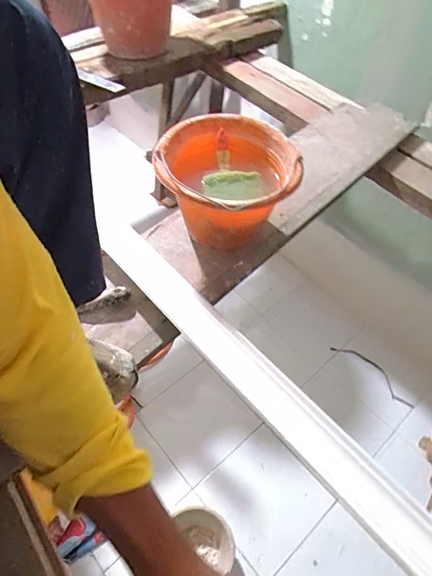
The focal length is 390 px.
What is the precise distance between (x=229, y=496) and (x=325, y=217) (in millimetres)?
1308

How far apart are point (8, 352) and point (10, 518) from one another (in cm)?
32.8

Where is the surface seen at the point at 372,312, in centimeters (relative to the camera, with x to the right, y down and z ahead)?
(77.2, 11.8, 190.8)

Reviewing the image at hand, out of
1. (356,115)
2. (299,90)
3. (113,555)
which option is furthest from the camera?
(113,555)

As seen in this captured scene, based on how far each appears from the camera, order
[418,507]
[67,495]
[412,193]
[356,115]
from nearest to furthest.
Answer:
[67,495] < [418,507] < [412,193] < [356,115]

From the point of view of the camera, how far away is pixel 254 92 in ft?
4.092

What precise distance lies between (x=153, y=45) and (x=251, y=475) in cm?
158.4

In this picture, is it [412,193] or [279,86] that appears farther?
[279,86]

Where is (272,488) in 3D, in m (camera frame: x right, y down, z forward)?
(0.226, 0.805, 1.556)

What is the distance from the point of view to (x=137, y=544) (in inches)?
13.10

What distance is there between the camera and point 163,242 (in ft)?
2.538

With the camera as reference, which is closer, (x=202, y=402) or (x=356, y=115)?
(x=356, y=115)

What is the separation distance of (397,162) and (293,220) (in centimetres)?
41.2

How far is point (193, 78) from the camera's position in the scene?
2.234 meters

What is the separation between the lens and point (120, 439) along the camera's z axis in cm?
36.1

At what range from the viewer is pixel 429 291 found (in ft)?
5.600

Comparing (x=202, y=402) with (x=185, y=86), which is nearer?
(x=202, y=402)

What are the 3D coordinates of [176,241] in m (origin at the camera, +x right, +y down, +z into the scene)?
(-0.079, -0.092, 0.778)

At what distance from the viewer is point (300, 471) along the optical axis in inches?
61.89

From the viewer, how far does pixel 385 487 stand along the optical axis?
1.580 feet

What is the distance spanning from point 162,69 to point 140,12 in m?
0.151

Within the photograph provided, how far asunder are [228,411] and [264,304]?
25.25 inches

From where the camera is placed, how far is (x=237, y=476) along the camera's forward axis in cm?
160.0
